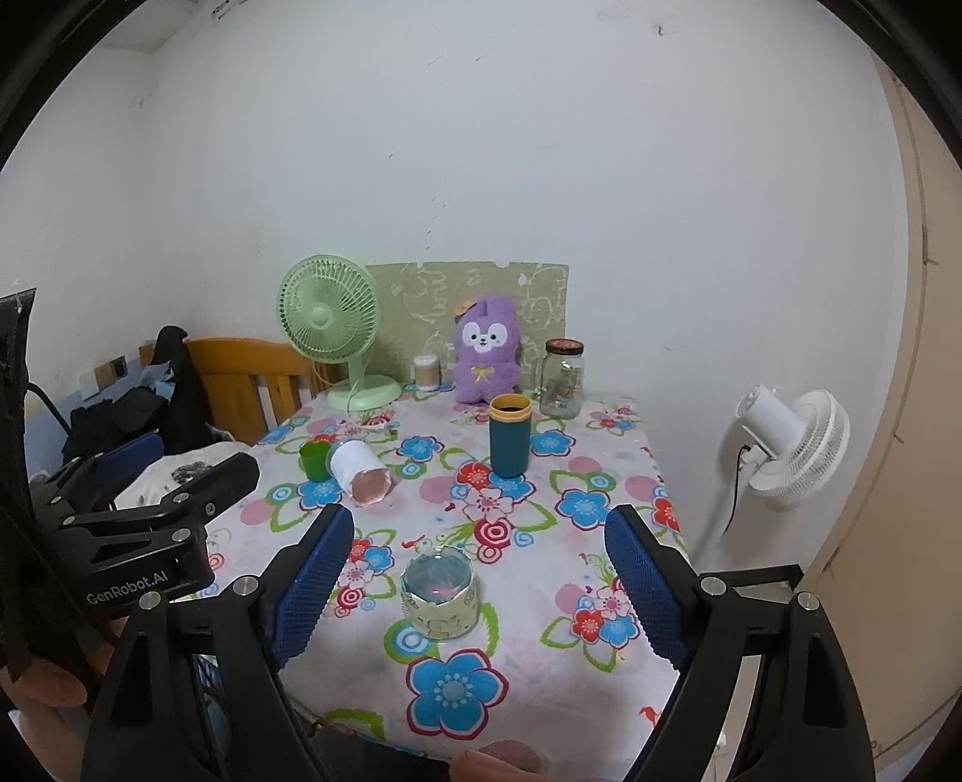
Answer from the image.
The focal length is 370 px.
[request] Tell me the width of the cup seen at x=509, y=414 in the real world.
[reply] Close to 56 mm.
